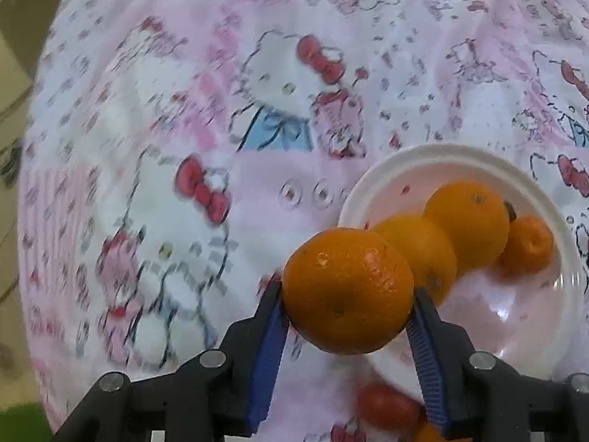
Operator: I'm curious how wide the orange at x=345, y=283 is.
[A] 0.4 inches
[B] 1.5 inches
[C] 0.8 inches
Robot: [B]
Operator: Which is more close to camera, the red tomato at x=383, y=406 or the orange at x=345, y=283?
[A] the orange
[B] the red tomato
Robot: [A]
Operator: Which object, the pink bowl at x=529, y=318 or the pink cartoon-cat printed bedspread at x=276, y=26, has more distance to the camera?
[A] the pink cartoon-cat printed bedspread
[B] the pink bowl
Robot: [A]
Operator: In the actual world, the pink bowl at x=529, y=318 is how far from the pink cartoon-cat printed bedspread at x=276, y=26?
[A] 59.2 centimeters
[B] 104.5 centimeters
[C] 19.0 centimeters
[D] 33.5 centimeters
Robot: [D]
